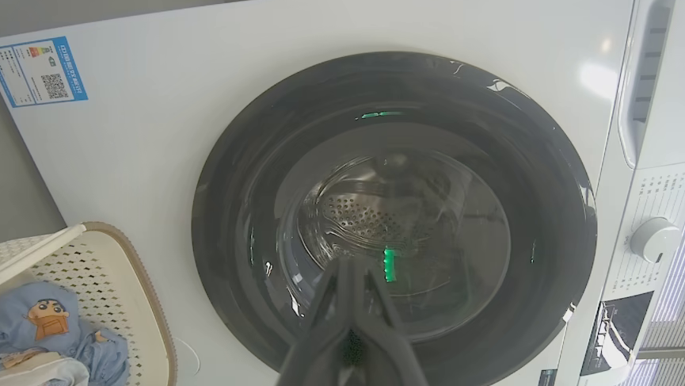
What's the z-distance of the control knob seen at (x=654, y=239) from the camera? Answer in a sentence.
Answer:
The picture puts the control knob seen at (x=654, y=239) at a depth of 448 mm.
Could you figure out which of point (x=548, y=85) and point (x=514, y=251) is farther away? Answer in a sentence.
Answer:
Of point (x=548, y=85) and point (x=514, y=251), the one sitting further away is point (x=514, y=251).
Is point (x=363, y=54) out past 300 mm from the camera? (yes/no)
Answer:
yes
